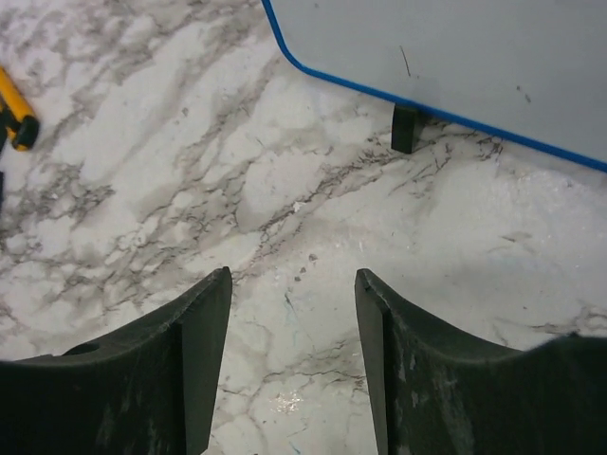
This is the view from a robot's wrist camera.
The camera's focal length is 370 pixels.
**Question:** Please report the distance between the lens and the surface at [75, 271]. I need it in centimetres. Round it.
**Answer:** 36 centimetres from the camera.

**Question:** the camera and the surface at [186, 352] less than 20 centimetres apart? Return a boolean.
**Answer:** True

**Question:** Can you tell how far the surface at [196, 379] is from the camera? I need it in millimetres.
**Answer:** The depth is 105 millimetres.

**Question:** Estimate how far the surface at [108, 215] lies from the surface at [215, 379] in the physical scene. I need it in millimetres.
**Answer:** About 274 millimetres apart.

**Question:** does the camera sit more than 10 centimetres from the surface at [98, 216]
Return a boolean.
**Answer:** True

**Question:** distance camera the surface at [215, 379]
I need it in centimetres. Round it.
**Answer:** It's about 12 centimetres away.

